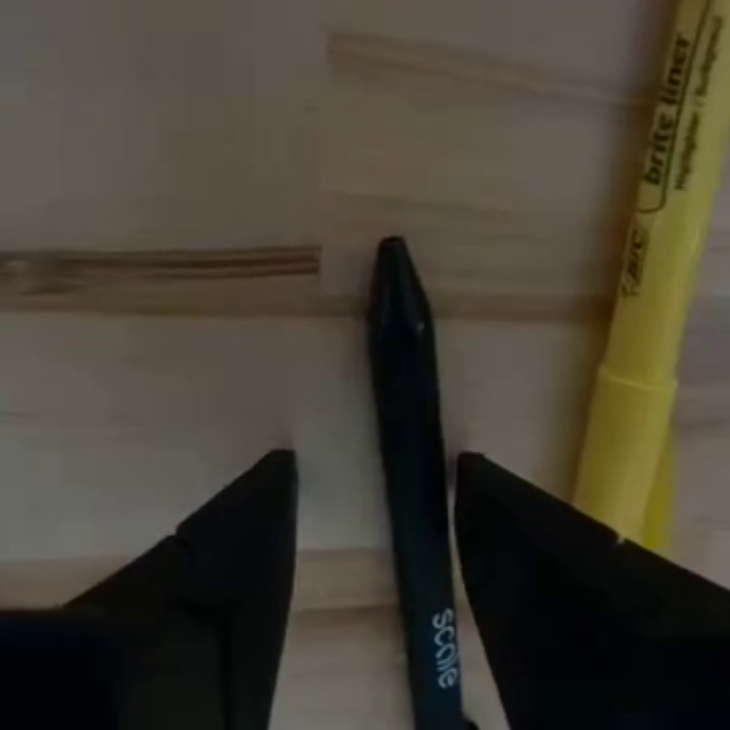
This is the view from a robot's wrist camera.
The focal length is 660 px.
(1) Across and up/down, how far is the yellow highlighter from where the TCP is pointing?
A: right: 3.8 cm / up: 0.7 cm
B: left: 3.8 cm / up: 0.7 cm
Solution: A
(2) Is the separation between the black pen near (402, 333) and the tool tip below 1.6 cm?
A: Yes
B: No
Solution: B
